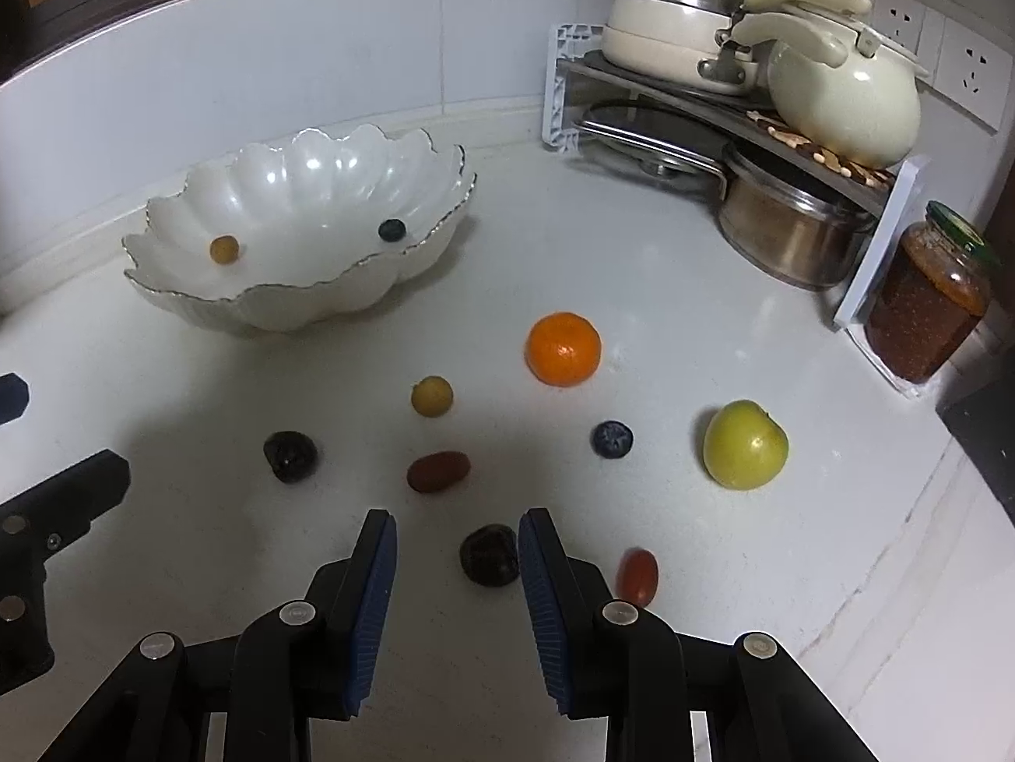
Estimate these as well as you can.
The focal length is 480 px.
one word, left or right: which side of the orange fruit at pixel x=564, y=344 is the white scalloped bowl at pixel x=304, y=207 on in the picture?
left

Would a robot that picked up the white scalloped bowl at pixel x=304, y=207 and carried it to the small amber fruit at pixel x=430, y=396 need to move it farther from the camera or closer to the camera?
closer

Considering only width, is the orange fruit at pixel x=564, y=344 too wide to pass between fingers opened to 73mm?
no

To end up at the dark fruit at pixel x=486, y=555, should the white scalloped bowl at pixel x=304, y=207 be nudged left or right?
right

